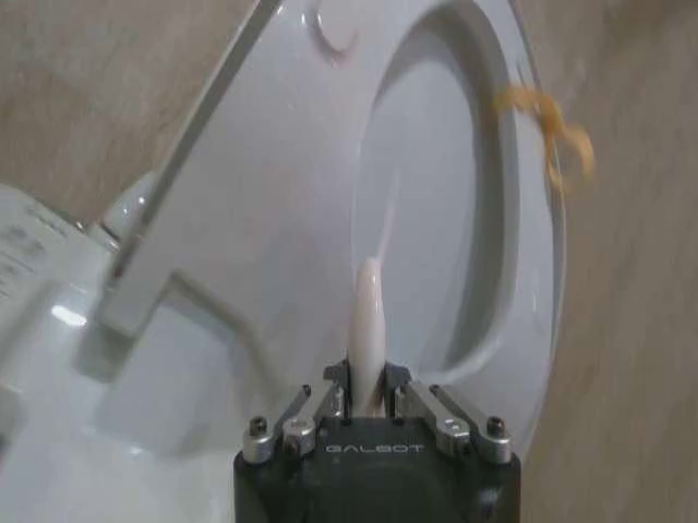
Depth estimate for the surface at column 129, row 133, please.
(1) 101 centimetres
(2) 217 centimetres
(3) 47 centimetres
(4) 466 centimetres
3
Camera-to-surface at column 393, row 259 range?
(1) 90 centimetres
(2) 35 centimetres
(3) 22 centimetres
(4) 56 centimetres
2
What's the z-distance of the cream handle at pixel column 369, row 311 from the camera?
(1) 19 centimetres
(2) 29 centimetres
1
